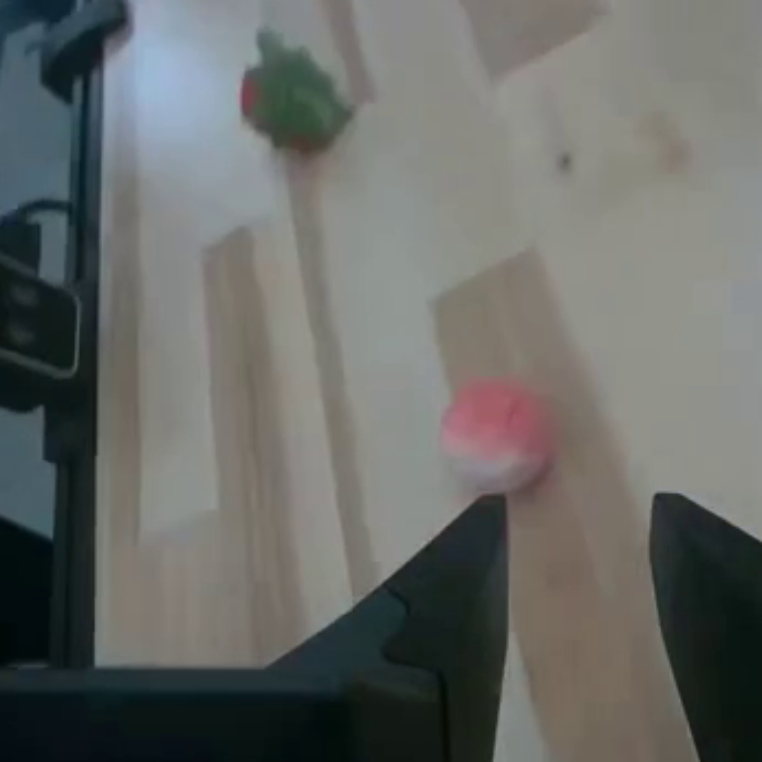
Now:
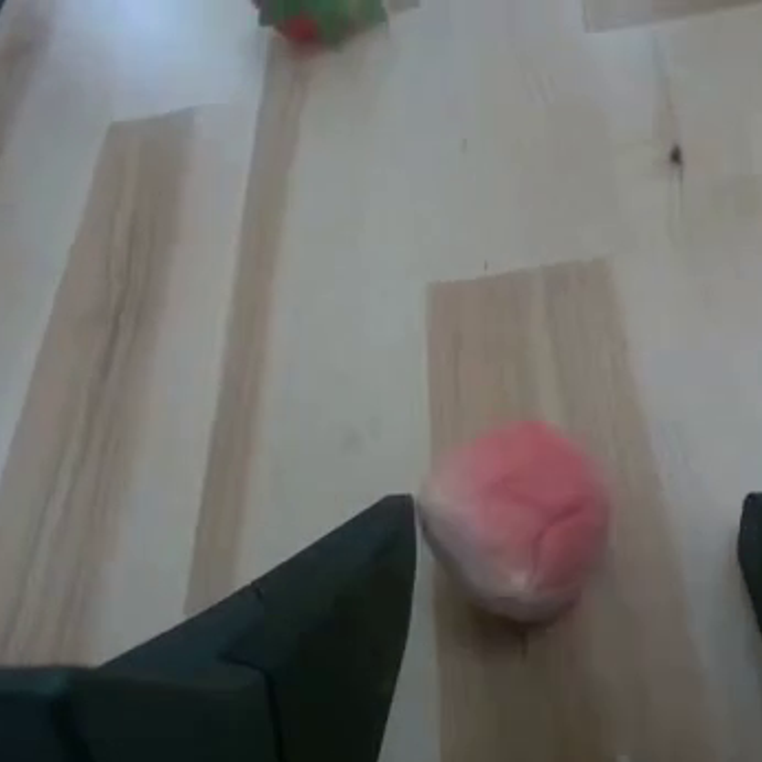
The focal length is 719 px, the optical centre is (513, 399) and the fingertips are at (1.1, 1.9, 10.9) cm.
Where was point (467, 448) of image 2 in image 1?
[471, 401]
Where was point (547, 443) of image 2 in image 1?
[522, 389]
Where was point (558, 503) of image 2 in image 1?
[530, 421]
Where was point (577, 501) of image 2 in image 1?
[542, 417]
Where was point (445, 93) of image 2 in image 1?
[407, 159]
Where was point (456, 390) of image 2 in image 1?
[462, 365]
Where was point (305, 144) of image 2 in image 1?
[327, 226]
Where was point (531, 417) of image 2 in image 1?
[510, 370]
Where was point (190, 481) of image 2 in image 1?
[323, 460]
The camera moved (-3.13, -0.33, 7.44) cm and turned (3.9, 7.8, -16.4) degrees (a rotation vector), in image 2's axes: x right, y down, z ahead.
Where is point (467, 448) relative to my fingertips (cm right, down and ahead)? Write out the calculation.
Match in image 1: (471, 401)
Lens distortion: small
With the camera's turn undone = (471, 401) rotated by (-3.9, -7.8, 16.4) degrees = (367, 424)
Shift in x = 367 − 467 = -100 px
Pixels from centre = 367 − 513 = -146 px
Depth = (focal length × move right − pixels from centre × move ahead) ÷ shift = (719 × (-3.13) − (-146) × 7.44) ÷ (-100) = (-2250.47 − (-1086.24)) ÷ (-100) = -1164.23 ÷ (-100) = 11.6 cm
Right of the camera = (x − centre x) × depth ÷ focal length = (467 − 513) × 11.6 ÷ 719 = -0.7 cm
Down from the camera = (y − centre y) × depth ÷ focal length = (448 − 399) × 11.6 ÷ 719 = 0.8 cm
Offset = (right, down, depth) − fingertips = (-0.7, 0.8, 11.6) − (1.1, 1.9, 10.9) = (-1.8, -1.1, 0.7) cm
Between the fingers? maybe
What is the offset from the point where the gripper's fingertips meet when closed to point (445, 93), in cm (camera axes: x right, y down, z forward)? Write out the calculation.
Match in image 1: (407, 159)
Lens distortion: small
With the camera's turn undone = (407, 159) rotated by (-3.9, -7.8, 16.4) degrees = (375, 173)
Shift in y = 173 − 93 = 80 px
Pixels from centre = 173 − 399 = -226 px
Depth = (focal length × move down − pixels from centre × move ahead) ÷ shift = (719 × (-0.33) − (-226) × 7.44) ÷ 80 = (-237.27 − (-1681.44)) ÷ 80 = 1444.17 ÷ 80 = 18.1 cm
Right of the camera = (x − centre x) × depth ÷ focal length = (445 − 513) × 18.1 ÷ 719 = -1.7 cm
Down from the camera = (y − centre y) × depth ÷ focal length = (93 − 399) × 18.1 ÷ 719 = -7.7 cm
Offset = (right, down, depth) − fingertips = (-1.7, -7.7, 18.1) − (1.1, 1.9, 10.9) = (-2.8, -9.6, 7.2) cm
Between the fingers? no
